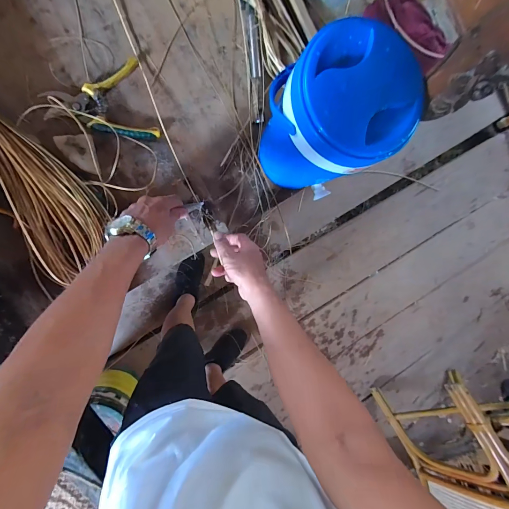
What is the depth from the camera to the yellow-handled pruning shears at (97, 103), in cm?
49.9
